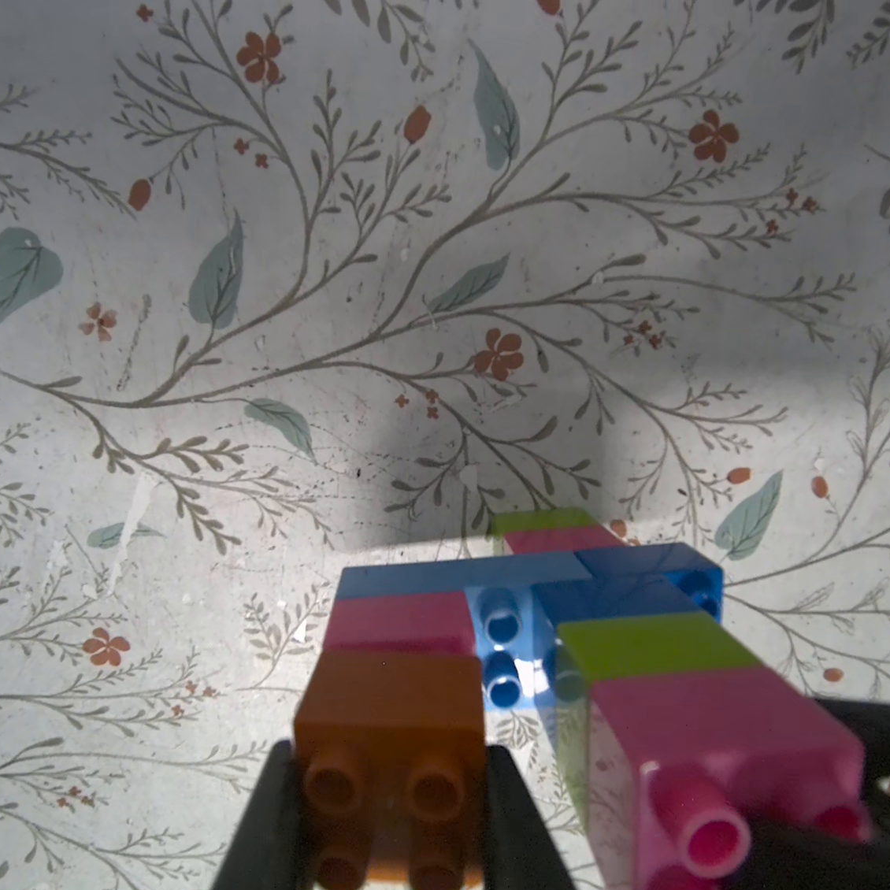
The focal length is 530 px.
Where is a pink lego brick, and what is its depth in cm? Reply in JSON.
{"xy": [413, 621], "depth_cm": 11.5}
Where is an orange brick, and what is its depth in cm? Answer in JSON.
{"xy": [392, 710], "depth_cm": 8.8}
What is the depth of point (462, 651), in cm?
10.9
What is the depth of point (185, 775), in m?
0.19
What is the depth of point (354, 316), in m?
0.17
